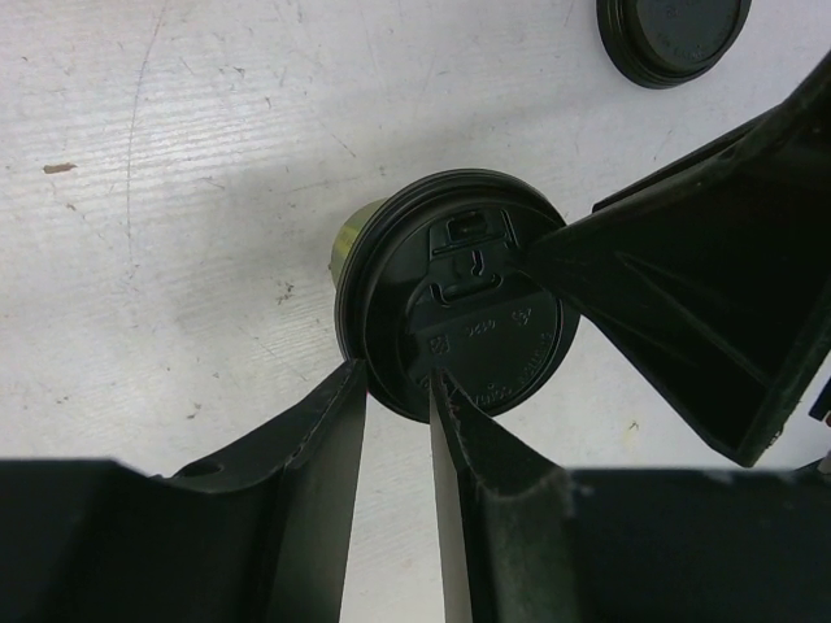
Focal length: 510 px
1. Tell me: right or left, which way does the spare black lid have to move to be centred across the width of the photo?
A: right
B: left
B: left
2. The takeout coffee: which way does the spare black lid have to move to get there, right or left?
A: left
B: right
A: left
3. Does the takeout coffee have to move farther from or closer to the camera to get to the spare black lid?
A: closer
B: farther
B: farther
4. On screen, relative to the spare black lid, is the takeout coffee up or down?
A: down
B: up
A: down
